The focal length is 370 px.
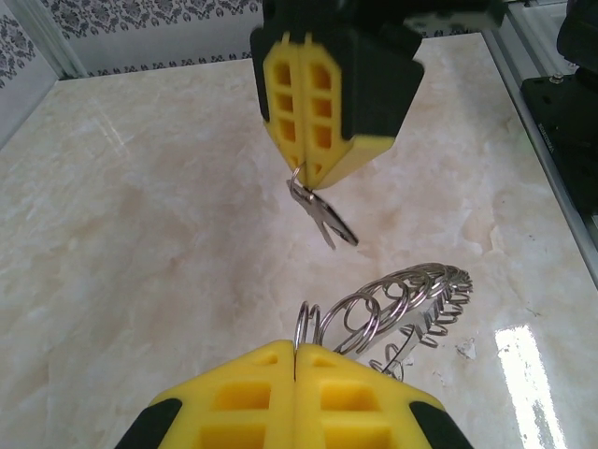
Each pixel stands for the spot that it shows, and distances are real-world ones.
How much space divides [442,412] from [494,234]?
30.2 cm

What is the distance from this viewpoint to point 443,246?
0.32 metres

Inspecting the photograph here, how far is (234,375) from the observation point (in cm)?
7.3

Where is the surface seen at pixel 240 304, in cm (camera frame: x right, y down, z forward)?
(-4.6, 6.7, 32.2)

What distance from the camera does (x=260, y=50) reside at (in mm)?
150

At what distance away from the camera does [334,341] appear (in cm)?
28.8

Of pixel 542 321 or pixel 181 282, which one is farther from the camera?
pixel 181 282

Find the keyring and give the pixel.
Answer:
[404,296]

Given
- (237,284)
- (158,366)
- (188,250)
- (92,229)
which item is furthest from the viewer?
(92,229)

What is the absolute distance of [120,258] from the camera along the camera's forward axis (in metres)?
0.38

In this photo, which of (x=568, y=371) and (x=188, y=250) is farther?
(x=188, y=250)

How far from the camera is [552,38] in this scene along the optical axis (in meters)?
0.48

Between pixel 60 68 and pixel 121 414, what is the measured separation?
2.251ft

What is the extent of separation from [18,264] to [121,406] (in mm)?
223

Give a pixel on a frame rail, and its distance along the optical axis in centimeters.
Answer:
[535, 133], 38.5 centimeters

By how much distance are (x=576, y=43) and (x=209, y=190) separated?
14.20 inches

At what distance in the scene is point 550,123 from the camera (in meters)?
0.38

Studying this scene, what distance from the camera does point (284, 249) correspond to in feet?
1.15

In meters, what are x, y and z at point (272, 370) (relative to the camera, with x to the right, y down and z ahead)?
(-0.004, 0.029, 0.075)
